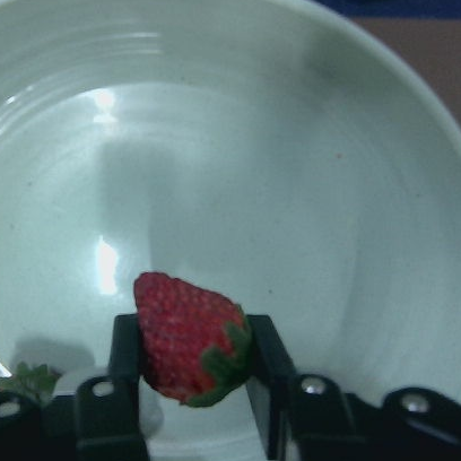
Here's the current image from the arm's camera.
measured depth of the red strawberry at (197, 333) = 0.137 metres.
required jaw opening for the red strawberry at (197, 333) = 0.028 metres.
